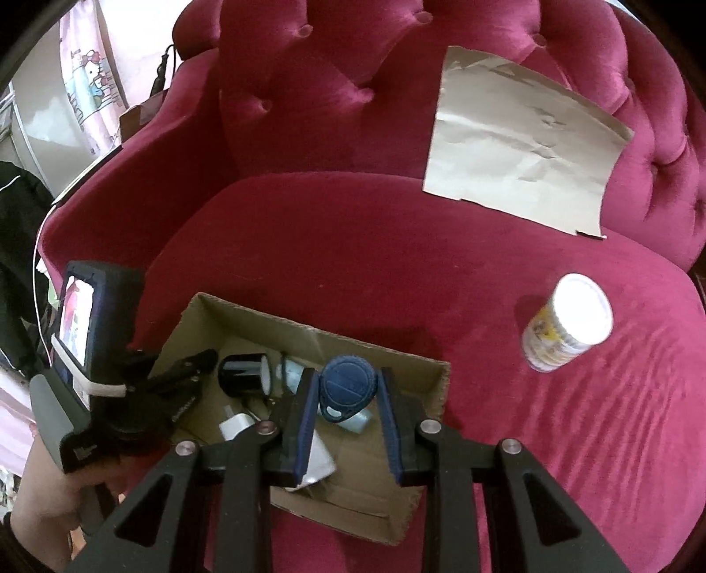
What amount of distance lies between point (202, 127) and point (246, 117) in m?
0.085

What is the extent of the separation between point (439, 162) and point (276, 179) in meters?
0.275

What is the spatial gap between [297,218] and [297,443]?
0.329 metres

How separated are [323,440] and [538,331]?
0.199 m

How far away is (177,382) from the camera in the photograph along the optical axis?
16.4cm

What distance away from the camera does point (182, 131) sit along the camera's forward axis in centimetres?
33.3

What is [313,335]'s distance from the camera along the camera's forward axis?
185 millimetres

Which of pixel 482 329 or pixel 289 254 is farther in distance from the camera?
pixel 289 254

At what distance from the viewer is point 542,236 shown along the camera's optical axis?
287 mm

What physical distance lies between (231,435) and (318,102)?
1.522ft

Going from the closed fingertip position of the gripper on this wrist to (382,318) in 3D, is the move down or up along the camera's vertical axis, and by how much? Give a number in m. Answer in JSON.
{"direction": "up", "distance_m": 0.024}

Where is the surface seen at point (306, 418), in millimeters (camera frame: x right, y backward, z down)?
(-14, -81, 36)

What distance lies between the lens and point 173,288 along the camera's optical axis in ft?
1.018

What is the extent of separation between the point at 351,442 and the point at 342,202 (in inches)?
11.93

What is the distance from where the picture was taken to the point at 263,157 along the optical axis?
0.447m

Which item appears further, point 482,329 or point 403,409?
point 482,329

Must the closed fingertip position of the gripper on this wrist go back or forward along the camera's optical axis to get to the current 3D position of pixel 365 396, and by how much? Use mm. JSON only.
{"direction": "back", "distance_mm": 22}

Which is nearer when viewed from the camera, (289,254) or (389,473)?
(389,473)

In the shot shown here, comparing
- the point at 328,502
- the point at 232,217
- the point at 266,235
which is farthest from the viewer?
the point at 232,217

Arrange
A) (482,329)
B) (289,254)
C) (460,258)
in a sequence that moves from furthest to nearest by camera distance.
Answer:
(289,254) > (460,258) > (482,329)

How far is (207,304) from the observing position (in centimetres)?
21.6

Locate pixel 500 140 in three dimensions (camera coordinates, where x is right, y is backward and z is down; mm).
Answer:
(216, -289, -234)

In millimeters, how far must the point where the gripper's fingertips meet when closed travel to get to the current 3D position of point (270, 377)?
114

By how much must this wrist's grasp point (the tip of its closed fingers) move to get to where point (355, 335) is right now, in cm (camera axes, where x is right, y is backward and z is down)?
(0.5, -12.0, -0.8)

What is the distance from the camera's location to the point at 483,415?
19.4 cm

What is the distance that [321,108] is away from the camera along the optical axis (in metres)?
0.353

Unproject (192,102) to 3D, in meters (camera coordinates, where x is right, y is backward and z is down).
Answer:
(-0.291, -0.334, -0.378)
